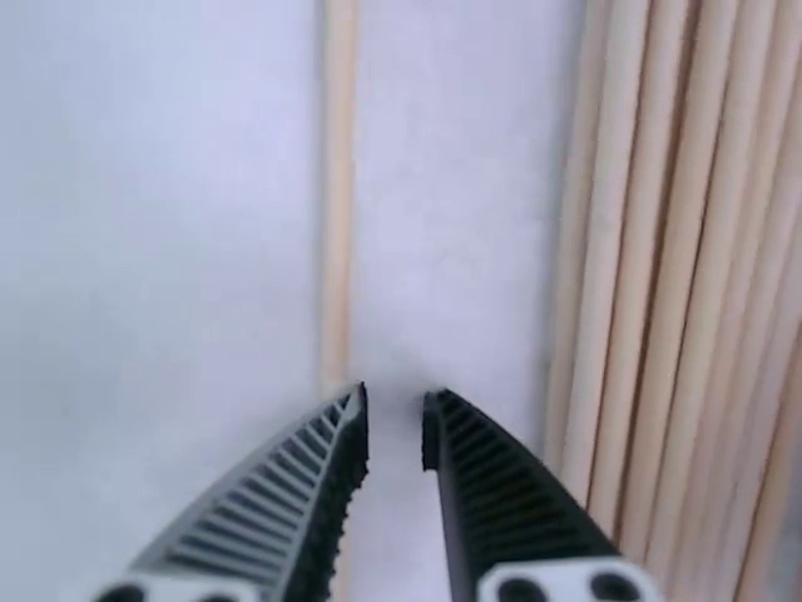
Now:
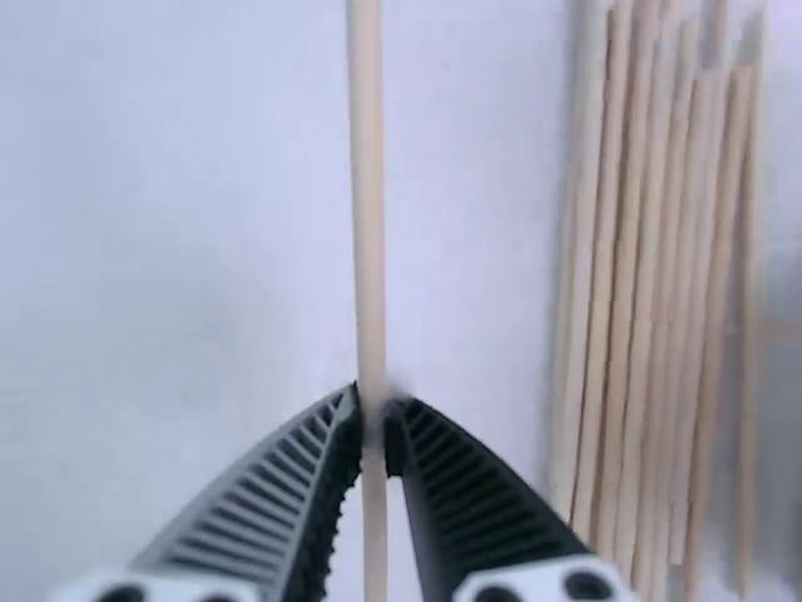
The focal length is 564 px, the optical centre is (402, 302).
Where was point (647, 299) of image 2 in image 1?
[712, 279]
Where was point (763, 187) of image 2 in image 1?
out of view
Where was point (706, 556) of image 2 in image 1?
out of view
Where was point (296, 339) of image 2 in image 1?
[129, 354]
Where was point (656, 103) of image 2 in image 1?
out of view
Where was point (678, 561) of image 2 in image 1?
out of view
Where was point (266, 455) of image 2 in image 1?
on the gripper
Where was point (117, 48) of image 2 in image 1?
out of view
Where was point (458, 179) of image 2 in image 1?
[386, 62]
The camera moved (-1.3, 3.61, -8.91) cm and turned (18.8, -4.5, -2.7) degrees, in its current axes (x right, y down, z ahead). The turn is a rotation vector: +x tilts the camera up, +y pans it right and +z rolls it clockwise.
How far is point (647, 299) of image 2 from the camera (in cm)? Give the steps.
In image 1: (712, 279)
Lens distortion: small
Without the rotation = (712, 279) rotated by (-18.8, 4.5, 2.7) degrees = (786, 490)
Parallax in y = 490 − 299 = 191 px
Pixels from centre = 490 − 302 = 188 px
Depth = (focal length × move down − pixels from centre × move ahead) ÷ parallax = (564 × 3.61 − 188 × (-8.91)) ÷ 191 = (2036.04 − (-1675.08)) ÷ 191 = 3711.12 ÷ 191 = 19.4 cm
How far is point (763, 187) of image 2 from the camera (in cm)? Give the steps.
In image 1: out of view, so can't triangulate
Depth by eye ≈ 19.1 cm
